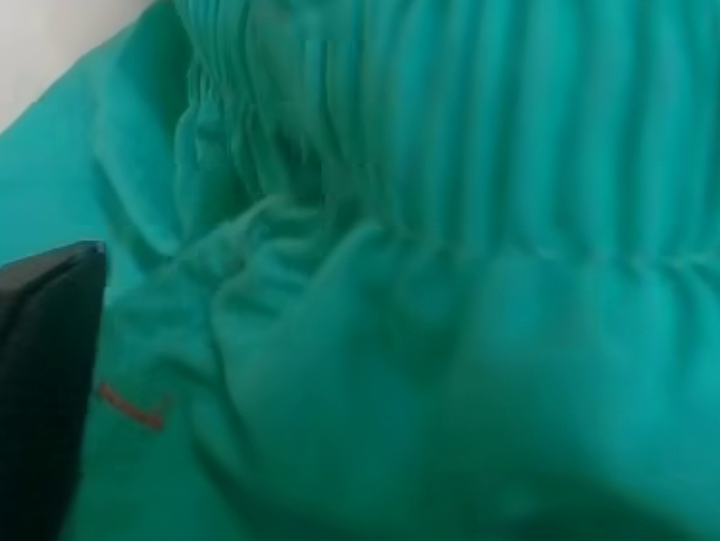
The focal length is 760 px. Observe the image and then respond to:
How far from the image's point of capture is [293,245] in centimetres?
8.8

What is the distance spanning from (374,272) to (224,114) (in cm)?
5.9

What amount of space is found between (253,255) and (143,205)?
47mm

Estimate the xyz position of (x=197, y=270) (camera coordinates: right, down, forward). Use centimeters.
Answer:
(-2.2, 0.0, 10.5)

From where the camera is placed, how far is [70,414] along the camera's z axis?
0.274ft

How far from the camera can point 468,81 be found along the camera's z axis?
0.065 meters

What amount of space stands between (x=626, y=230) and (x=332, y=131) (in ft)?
0.098

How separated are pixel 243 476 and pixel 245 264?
25mm

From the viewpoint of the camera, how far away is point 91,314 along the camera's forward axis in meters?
0.088

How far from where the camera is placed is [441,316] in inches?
2.56

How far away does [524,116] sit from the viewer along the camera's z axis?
64 mm

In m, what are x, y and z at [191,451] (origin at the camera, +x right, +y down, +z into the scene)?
(-0.020, 0.021, 0.091)

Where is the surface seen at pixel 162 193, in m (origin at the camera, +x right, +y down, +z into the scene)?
(-0.035, -0.014, 0.133)

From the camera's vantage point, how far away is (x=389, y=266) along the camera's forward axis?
68 millimetres

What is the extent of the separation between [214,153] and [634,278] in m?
0.077

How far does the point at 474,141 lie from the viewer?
6.4 cm

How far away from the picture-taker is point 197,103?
130mm
